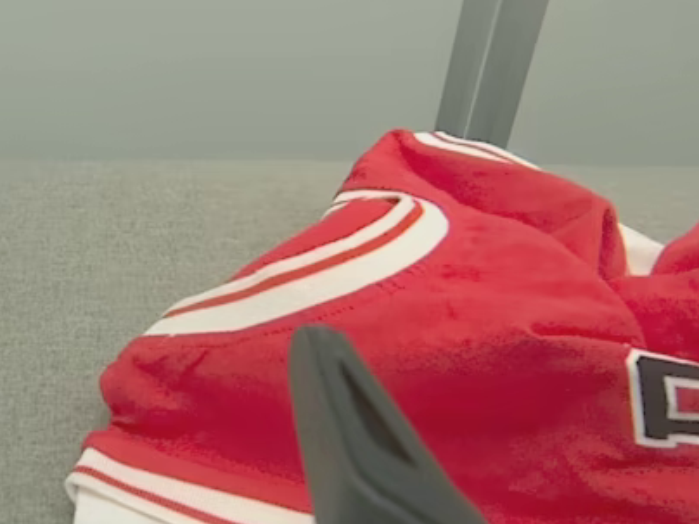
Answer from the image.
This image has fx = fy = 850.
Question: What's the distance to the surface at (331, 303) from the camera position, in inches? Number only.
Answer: 10

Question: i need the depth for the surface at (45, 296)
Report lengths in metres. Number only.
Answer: 0.32

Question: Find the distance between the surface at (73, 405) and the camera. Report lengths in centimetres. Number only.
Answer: 27

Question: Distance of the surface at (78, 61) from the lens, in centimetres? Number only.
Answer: 72

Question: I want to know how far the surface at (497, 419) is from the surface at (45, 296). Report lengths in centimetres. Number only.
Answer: 18

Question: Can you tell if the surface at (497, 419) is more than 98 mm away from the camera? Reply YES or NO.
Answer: YES.

